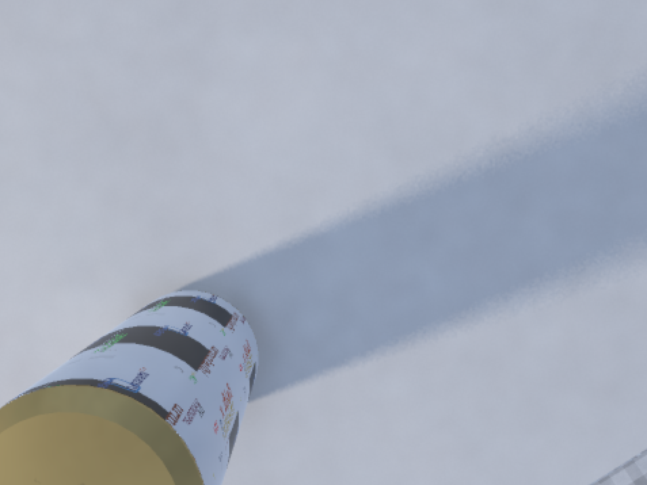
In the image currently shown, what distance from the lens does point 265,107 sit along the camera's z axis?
0.839ft

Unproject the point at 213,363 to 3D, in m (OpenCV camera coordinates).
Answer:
(-0.031, 0.034, 0.185)

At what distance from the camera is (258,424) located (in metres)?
0.266

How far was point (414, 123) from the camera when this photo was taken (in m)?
0.257

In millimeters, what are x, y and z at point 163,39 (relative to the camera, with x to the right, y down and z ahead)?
(-61, -77, 253)

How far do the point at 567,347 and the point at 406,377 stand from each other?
0.210 ft

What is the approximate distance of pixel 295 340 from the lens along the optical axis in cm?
26.3

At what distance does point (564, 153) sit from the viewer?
0.259m

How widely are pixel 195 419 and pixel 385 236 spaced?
0.132 m

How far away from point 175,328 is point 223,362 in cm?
1.7

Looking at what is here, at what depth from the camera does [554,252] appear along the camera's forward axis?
262 mm

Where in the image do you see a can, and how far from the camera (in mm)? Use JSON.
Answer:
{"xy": [114, 454], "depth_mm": 129}

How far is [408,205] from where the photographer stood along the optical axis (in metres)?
0.260

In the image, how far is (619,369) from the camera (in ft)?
0.872

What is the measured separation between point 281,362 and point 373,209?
0.071 meters
